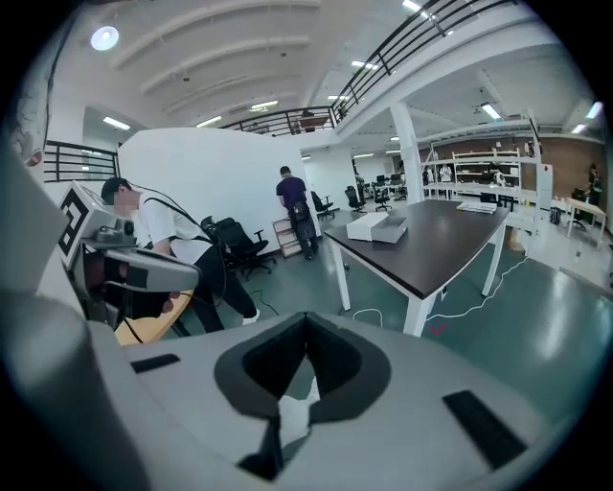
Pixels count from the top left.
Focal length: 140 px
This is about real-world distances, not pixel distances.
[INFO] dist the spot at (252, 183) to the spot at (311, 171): 11.2 feet
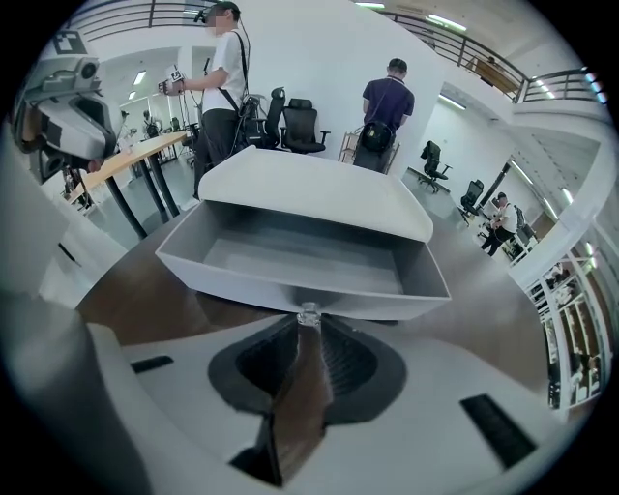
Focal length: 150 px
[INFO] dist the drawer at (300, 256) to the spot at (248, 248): 0.2 feet
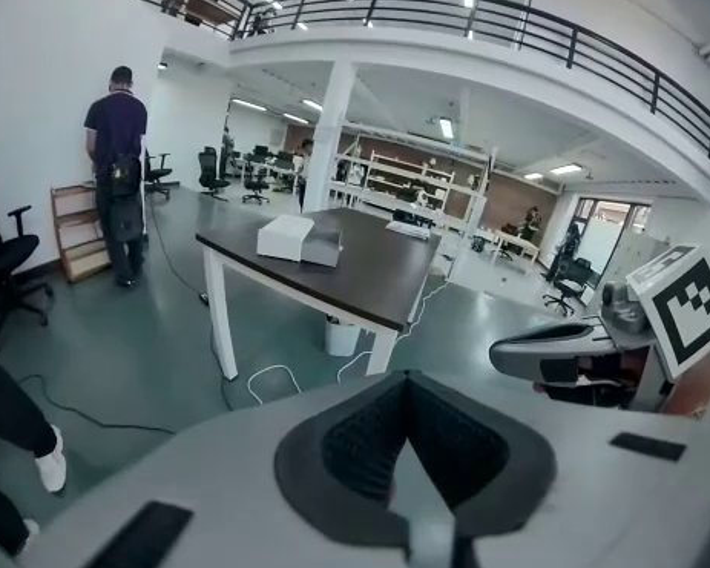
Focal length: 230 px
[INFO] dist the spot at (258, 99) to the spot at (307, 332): 20.8 feet
